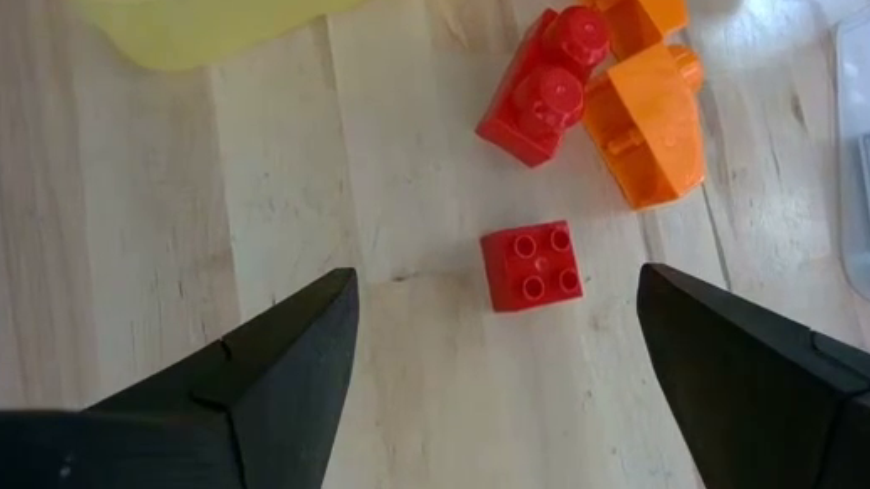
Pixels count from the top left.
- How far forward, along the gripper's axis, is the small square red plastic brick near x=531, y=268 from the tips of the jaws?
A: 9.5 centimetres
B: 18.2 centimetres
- A
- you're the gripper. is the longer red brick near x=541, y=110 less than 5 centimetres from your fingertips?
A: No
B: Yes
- A
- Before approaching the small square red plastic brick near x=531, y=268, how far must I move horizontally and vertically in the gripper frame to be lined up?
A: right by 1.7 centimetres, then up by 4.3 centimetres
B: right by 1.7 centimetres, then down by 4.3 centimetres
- B
